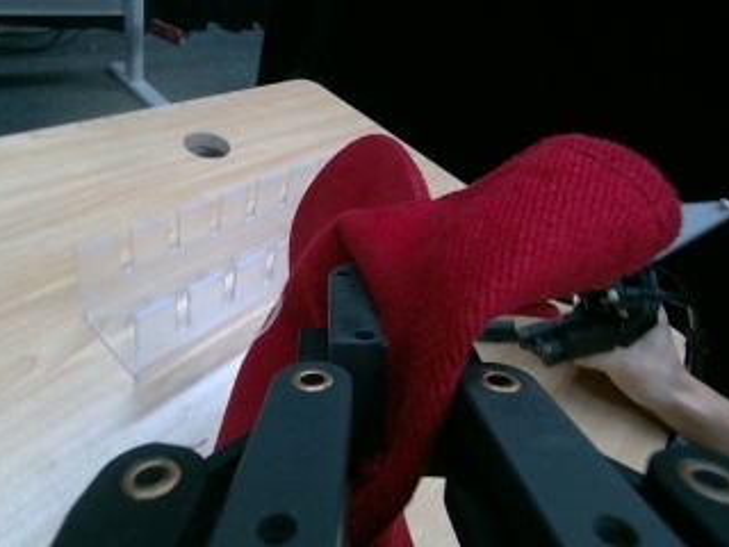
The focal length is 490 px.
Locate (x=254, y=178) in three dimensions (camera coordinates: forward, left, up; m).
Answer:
(0.509, 0.117, 0.099)

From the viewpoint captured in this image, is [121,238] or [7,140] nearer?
[121,238]

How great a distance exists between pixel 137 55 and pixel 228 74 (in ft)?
1.383

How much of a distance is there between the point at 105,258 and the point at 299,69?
46.83 inches

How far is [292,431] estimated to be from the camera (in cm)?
6.0

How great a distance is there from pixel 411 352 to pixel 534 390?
0.062 feet

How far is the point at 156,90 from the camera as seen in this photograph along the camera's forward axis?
1705 mm

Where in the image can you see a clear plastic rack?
(187, 286)

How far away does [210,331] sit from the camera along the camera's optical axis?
34.9 cm

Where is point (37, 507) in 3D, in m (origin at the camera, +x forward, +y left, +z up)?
(0.249, 0.175, -0.125)

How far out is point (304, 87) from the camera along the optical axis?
0.691m

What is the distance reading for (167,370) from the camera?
1.076 ft

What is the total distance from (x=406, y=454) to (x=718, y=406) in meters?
0.421

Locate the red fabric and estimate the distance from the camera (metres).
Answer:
(484,263), 0.079 metres

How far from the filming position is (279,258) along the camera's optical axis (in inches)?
14.56

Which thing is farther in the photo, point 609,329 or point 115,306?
point 609,329

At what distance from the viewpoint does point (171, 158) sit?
1.597 ft

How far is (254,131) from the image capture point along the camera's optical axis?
572 mm

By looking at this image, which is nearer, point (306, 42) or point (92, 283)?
point (92, 283)
